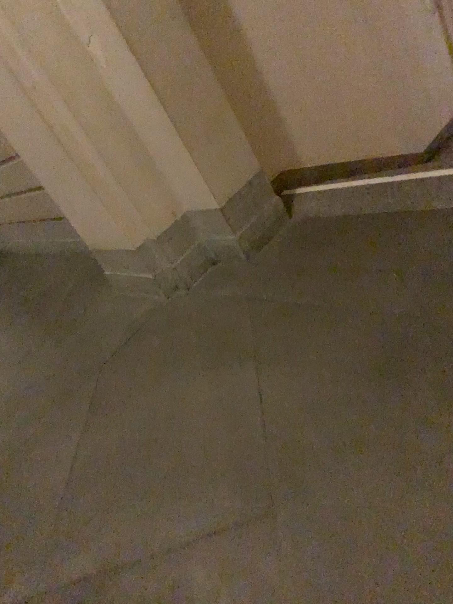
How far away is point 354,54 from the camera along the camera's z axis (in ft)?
11.8

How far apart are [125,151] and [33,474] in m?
1.54

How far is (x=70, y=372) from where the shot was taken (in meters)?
2.66

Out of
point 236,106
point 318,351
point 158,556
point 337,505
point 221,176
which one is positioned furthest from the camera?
point 236,106

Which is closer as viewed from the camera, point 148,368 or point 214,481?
point 214,481

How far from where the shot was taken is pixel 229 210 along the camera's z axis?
256 cm

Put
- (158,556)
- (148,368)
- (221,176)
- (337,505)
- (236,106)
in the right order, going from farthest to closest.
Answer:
(236,106) → (221,176) → (148,368) → (158,556) → (337,505)

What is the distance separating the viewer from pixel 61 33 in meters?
2.20

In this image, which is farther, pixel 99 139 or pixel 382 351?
pixel 99 139

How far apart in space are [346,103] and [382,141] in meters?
0.50

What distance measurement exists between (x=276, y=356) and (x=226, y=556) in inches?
30.0

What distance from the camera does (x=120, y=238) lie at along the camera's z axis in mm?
2670

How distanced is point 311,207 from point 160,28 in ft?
3.86

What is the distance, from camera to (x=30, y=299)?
161 inches

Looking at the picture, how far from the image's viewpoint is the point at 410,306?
1.76m

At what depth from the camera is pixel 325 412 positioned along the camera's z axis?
5.12ft

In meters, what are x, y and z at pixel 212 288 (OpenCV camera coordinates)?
(-0.07, -0.04, 2.61)

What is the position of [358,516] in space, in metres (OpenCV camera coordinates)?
(0.33, 0.55, 1.24)

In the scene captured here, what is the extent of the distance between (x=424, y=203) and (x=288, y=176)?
1085mm

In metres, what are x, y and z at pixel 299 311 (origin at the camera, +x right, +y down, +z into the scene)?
(0.31, 0.07, 2.07)

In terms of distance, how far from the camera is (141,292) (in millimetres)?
3039

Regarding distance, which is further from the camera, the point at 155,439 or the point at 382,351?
the point at 155,439

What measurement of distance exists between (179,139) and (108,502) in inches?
62.8
